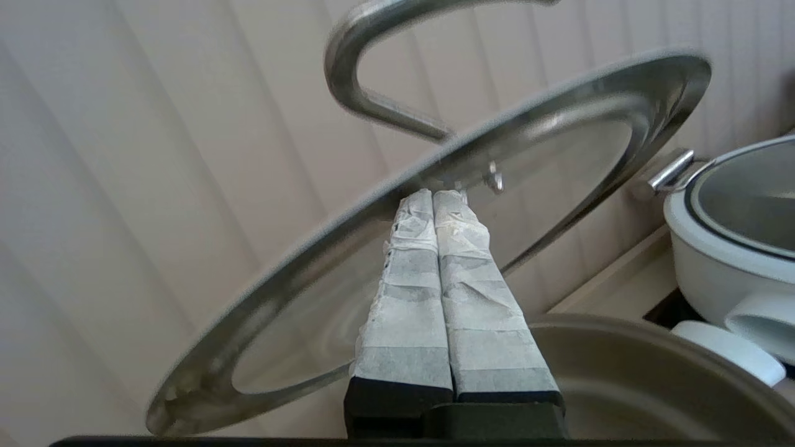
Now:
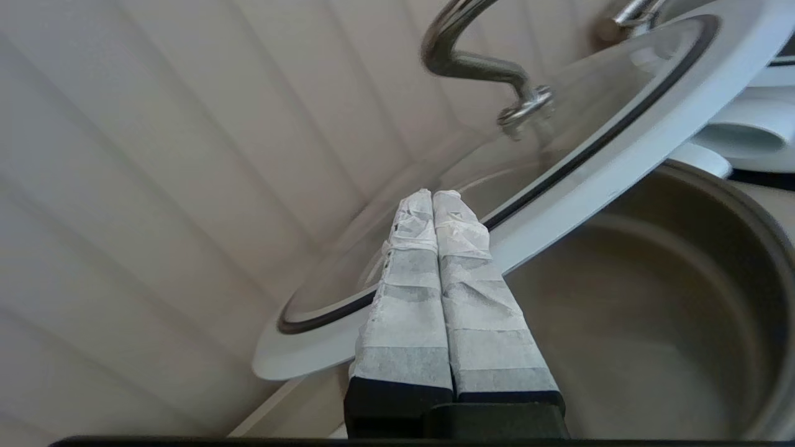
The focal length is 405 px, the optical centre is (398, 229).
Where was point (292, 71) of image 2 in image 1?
[337, 201]
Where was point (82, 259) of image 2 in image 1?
[79, 361]
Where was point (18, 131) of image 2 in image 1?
[60, 230]
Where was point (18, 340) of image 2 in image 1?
out of view
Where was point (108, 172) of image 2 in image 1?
[133, 277]
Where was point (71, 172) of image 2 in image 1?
[97, 274]
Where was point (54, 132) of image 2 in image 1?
[94, 234]
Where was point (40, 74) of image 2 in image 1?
[99, 182]
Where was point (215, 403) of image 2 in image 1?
out of view
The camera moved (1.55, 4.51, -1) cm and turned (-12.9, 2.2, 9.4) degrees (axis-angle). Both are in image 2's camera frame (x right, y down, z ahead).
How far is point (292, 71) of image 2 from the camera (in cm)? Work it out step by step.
Match in image 1: (337, 201)
Lens distortion: small
Without the rotation = (337, 201) rotated by (12.9, -2.2, -9.4) degrees = (307, 119)
Shift in y = 119 - 71 = 48 px
Pixels from centre = 119 - 229 = -110 px
Depth = (focal length × move down - pixels from centre × move ahead) / shift = (405 × 4.51 - (-110) × (-1)) / 48 = (1826.55 - 110) / 48 = 1716.55 / 48 = 35.8 cm
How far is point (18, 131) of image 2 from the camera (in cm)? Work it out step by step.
Match in image 1: (60, 230)
Lens distortion: small
Without the rotation = (60, 230) rotated by (12.9, -2.2, -9.4) degrees = (27, 196)
Shift in y = 196 - 131 = 65 px
Pixels from centre = 196 - 229 = -33 px
Depth = (focal length × move down - pixels from centre × move ahead) / shift = (405 × 4.51 - (-33) × (-1)) / 65 = (1826.55 - 33) / 65 = 1793.55 / 65 = 27.6 cm
